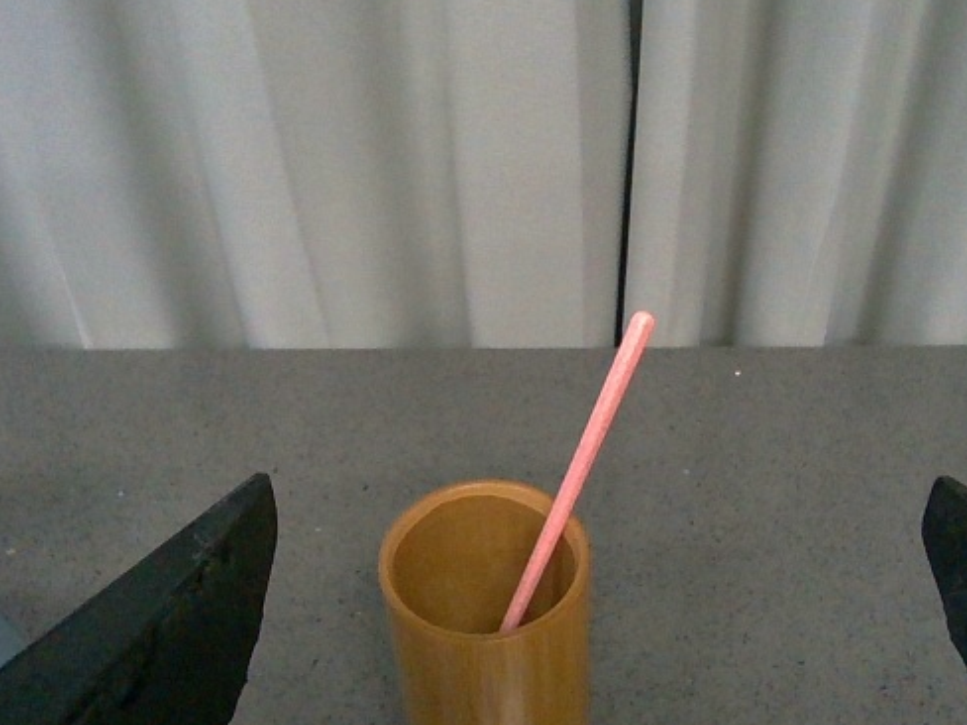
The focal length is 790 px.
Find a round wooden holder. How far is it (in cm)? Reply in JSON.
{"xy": [482, 690], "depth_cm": 28.4}
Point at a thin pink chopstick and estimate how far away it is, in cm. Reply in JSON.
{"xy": [579, 460], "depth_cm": 30.7}
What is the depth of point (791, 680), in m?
0.395
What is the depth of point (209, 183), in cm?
61.6
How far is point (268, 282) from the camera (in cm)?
65.6
